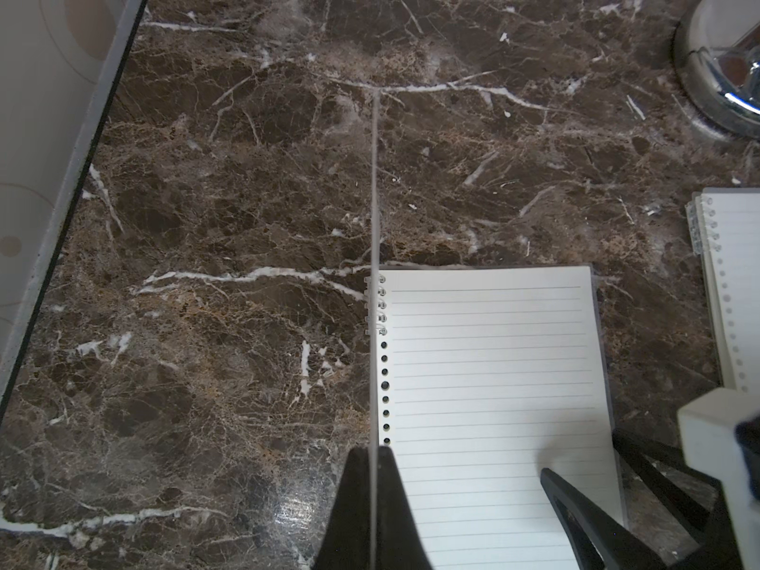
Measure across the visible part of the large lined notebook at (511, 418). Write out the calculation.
True size ≈ 17.9 cm
Edge pixels: (378, 422), (609, 416)
Apparent size = √((609 − 378)² + (422 − 416)²) = 231 px
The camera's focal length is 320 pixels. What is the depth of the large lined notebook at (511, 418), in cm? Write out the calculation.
Distance from the camera = focal length × true size / apparent size = 320 × 17.9 / 231 = 24.8 cm
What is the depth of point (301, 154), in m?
0.28
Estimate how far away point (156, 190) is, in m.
0.28
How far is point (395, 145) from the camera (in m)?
0.28
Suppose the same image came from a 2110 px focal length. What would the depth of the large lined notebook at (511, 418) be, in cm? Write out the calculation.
Distance from the camera = focal length × true size / apparent size = 2110 × 17.9 / 231 = 163.5 cm
